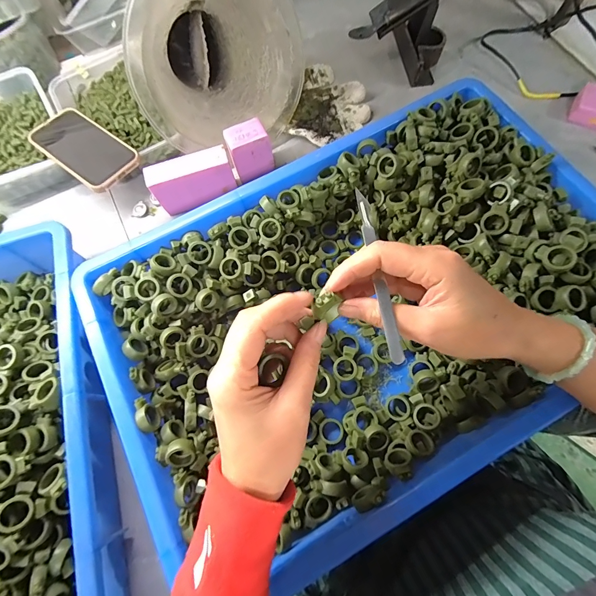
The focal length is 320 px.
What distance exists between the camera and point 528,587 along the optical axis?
224 mm

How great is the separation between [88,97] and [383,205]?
504 mm

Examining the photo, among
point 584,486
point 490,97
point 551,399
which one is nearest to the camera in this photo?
point 551,399

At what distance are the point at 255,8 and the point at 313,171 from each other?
0.216 meters

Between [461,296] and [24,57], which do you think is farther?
[24,57]

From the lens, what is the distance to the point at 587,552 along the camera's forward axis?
22.2 centimetres

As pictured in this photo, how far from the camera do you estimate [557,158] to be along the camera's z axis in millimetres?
372

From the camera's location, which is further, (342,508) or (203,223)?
(203,223)

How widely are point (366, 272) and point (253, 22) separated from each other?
16.09 inches

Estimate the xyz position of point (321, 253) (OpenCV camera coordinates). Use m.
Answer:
(0.031, -0.058, 0.419)

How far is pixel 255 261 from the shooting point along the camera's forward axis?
1.248 feet

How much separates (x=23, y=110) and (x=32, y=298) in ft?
1.011

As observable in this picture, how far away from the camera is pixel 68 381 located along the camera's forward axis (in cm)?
32.1

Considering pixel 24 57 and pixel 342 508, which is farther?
pixel 24 57

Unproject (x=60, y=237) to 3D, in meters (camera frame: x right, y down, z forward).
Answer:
(-0.279, -0.070, 0.378)

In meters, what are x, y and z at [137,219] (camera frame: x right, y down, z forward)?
(-0.235, -0.115, 0.472)

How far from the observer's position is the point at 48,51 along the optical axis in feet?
1.805

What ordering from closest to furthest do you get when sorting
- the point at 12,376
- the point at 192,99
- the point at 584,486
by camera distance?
the point at 12,376
the point at 192,99
the point at 584,486

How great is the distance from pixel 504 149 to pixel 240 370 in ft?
1.316

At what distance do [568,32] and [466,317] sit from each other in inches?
25.64

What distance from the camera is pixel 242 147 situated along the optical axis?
42.6 centimetres

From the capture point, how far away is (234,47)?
1.563 ft

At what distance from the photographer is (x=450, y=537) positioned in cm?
32.2
